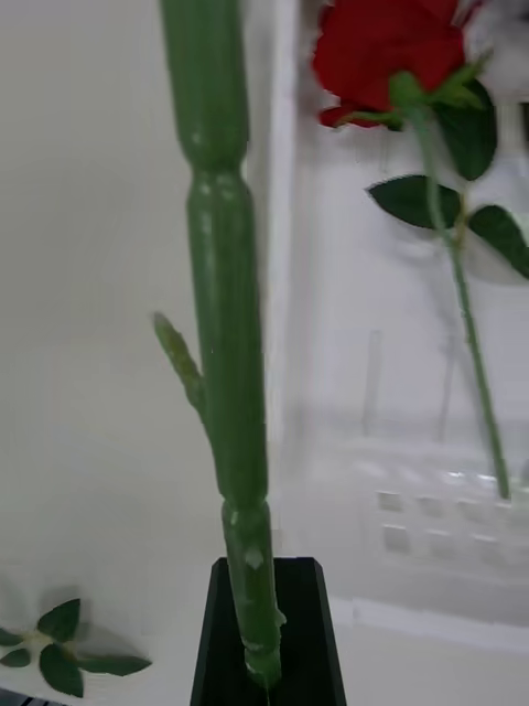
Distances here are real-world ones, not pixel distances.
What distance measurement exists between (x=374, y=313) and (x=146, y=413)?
18.8cm

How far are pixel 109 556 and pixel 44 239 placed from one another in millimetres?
268

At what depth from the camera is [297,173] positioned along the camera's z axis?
0.285m

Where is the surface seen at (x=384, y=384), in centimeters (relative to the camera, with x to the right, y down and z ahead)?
(8.5, 2.0, 29.6)

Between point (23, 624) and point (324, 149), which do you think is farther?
point (23, 624)

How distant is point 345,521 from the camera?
0.880 feet

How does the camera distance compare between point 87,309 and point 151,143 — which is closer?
point 151,143

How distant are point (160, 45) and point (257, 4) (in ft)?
0.230

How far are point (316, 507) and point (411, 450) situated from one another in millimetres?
78

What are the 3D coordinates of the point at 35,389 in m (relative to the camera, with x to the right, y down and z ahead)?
(-0.185, 0.029, 0.357)

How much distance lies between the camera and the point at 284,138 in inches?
10.10

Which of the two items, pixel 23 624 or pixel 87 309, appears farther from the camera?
pixel 23 624

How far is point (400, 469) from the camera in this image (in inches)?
11.90

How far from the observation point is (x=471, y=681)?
1.058ft

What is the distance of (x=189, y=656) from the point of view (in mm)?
370

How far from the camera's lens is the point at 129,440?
1.140 ft

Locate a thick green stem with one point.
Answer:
(226, 332)

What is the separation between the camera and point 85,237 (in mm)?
328
